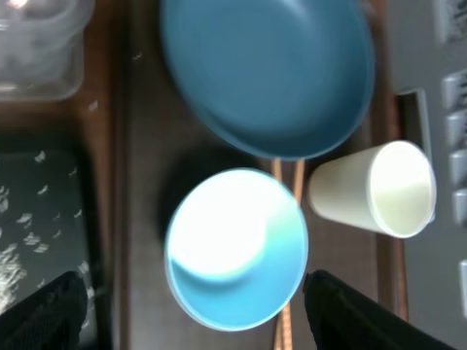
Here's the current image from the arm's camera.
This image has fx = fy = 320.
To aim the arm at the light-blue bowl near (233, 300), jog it 1.3 inches to the right and 5.3 inches down.
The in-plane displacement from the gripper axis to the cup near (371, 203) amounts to 5.3 inches to the right and 2.1 inches down.
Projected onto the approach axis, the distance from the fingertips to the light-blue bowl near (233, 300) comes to 4.6 inches.
